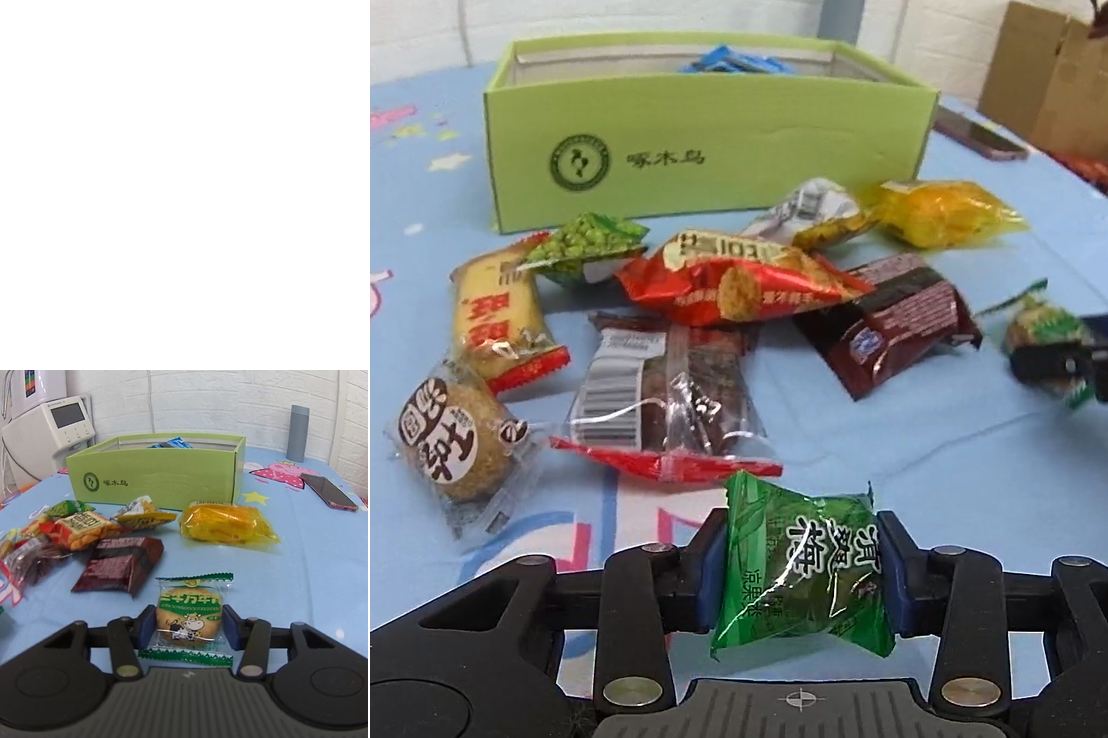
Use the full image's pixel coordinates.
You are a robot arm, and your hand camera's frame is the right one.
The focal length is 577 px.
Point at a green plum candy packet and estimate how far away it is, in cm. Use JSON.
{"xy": [802, 571], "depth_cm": 12.8}
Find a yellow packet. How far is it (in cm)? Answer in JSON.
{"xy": [938, 212], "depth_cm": 33.8}
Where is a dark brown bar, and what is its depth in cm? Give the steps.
Position in the image: (888, 320)
Endpoints: (817, 352), (957, 289)
Span in the image = √((957 − 817)² + (352 − 289)²) = 154 px
True span ≈ 7.6 cm
Depth = focal length × true span ÷ span in the image = 577 × 7.6 ÷ 154 = 28.5 cm
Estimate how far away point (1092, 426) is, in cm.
26.7
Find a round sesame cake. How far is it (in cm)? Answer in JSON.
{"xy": [461, 440], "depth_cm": 15.9}
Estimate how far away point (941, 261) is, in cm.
35.5
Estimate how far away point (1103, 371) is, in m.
0.203
